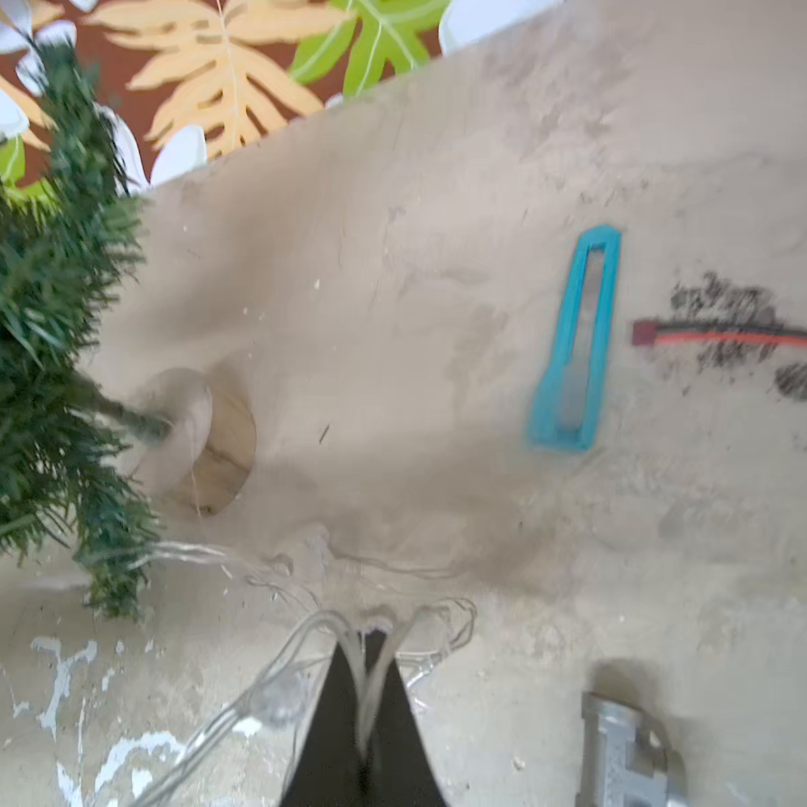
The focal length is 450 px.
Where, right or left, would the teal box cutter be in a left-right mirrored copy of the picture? left
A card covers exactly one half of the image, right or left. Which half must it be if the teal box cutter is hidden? right
